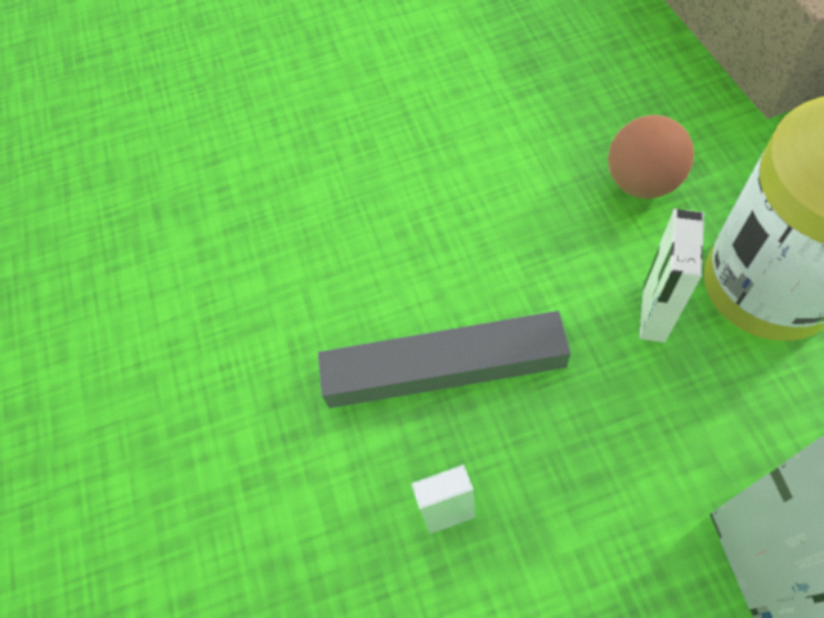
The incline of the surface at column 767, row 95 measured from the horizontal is 90 degrees.
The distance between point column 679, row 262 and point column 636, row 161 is 7.9 cm.
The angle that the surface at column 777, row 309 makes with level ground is 90 degrees.
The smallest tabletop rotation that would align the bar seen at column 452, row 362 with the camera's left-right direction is 8 degrees.
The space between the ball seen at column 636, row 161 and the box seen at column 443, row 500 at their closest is 16.5 cm.
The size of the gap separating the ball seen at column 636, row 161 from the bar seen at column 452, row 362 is 7.5 cm.
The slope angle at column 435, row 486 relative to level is 0 degrees.
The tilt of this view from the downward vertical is 27 degrees.
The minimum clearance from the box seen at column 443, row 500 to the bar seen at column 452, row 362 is 4.9 cm.
